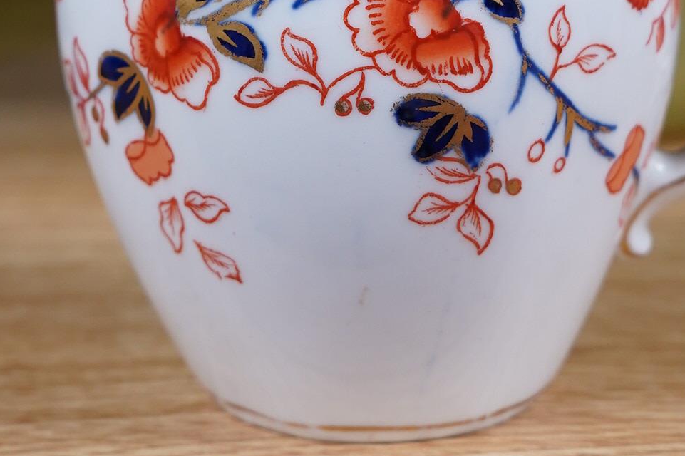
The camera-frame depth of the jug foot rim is 33.3 centimeters.
